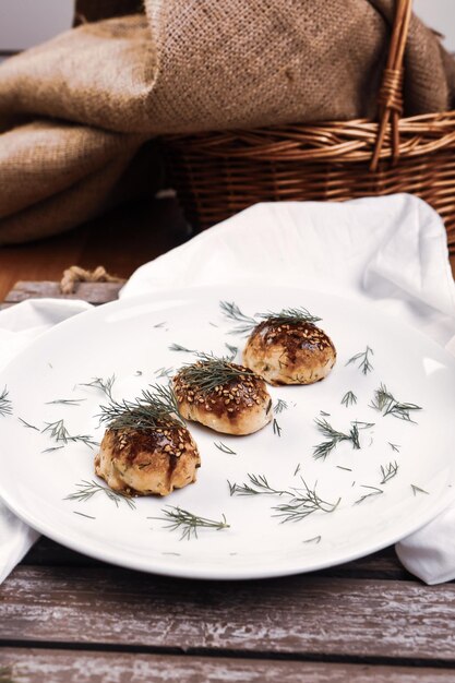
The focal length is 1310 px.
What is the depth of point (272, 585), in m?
0.74
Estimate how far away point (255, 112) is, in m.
1.09
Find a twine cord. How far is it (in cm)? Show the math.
Location: (85, 277)
Endpoints: (60, 282), (122, 278)
Size in the image = √((122 - 60)² + (282 - 278)²) = 62 px
Physical size ≈ 5.3 cm
Depth = focal length · physical size / size in the image = 1310 · 5.3 / 62 = 112.0 cm
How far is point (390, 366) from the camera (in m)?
0.91
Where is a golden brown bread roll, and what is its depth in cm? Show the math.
Location: (146, 446)
Endpoints: (133, 403), (160, 494)
Size in the image = √((160 - 133)² + (494 - 403)²) = 95 px
Physical size ≈ 5.7 cm
Depth = focal length · physical size / size in the image = 1310 · 5.7 / 95 = 78.6 cm
